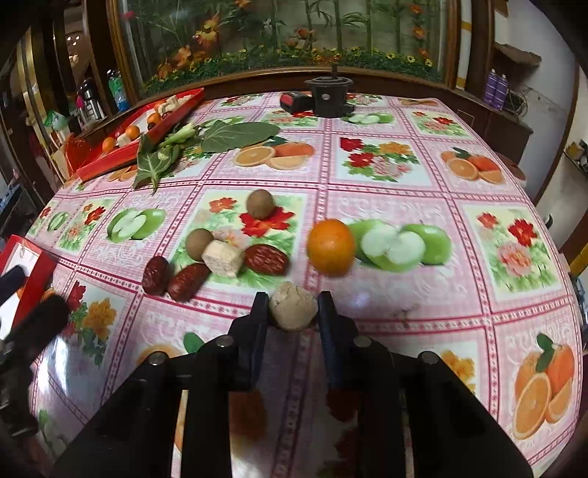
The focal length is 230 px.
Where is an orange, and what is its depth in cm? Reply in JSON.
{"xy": [329, 244], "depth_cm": 12.1}
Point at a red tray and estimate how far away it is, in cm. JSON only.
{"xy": [125, 155], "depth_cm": 25.9}
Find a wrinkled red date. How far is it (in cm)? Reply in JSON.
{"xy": [156, 274], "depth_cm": 13.0}
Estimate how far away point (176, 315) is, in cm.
12.7
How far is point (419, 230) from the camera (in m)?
0.155
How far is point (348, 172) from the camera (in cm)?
20.8
